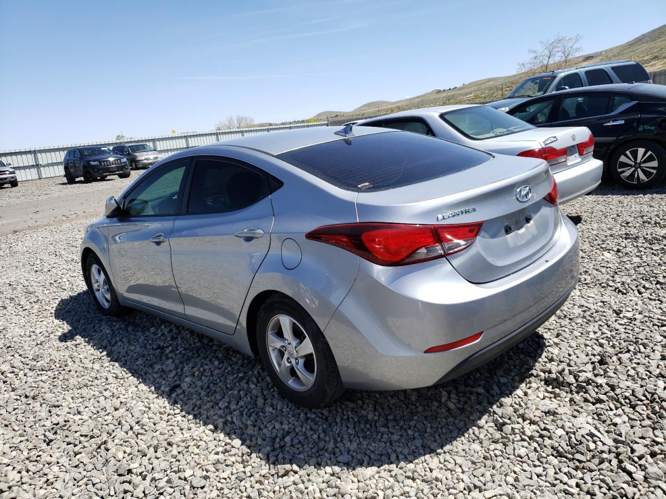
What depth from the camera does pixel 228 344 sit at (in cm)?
351

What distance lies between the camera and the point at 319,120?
152ft

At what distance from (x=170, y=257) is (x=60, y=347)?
168 centimetres

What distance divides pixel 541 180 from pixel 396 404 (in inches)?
64.2

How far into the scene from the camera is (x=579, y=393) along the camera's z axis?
2.95 m

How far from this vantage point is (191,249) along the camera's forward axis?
3572 millimetres

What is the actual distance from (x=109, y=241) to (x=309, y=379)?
110 inches

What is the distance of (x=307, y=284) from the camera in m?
2.66

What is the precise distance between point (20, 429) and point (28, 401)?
0.42m

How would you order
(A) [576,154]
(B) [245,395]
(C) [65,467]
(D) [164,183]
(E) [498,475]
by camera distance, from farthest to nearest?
1. (A) [576,154]
2. (D) [164,183]
3. (B) [245,395]
4. (C) [65,467]
5. (E) [498,475]

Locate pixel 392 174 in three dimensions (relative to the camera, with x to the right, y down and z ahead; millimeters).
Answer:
(350, -439, 2922)

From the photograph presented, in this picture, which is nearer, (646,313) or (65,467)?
(65,467)

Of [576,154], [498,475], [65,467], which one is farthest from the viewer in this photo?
[576,154]

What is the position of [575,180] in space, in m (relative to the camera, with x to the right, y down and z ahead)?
(2.94, -0.83, 6.02)

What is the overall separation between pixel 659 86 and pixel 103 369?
9.04 m

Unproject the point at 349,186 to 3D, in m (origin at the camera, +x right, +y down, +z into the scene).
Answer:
(0.09, -0.35, 2.77)

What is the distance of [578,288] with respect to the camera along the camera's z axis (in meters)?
4.36

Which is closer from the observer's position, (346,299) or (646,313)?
(346,299)

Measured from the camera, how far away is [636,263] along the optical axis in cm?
483

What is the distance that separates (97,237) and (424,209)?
149 inches

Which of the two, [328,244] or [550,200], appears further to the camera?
[550,200]

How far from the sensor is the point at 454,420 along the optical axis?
9.41 feet

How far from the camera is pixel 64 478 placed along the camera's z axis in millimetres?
2775
